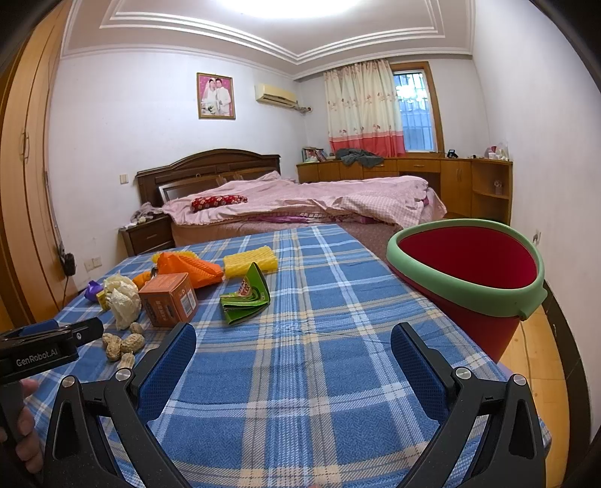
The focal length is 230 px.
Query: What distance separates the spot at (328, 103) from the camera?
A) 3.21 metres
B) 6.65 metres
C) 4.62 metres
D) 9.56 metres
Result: A)
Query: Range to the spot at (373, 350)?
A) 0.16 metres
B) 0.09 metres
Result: A)
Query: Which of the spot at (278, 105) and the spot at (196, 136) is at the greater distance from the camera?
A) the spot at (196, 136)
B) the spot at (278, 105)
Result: B)
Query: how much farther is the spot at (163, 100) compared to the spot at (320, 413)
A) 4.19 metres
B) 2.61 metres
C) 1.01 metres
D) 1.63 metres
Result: D)
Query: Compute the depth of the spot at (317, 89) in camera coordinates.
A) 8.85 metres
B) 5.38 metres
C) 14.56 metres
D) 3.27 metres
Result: D)
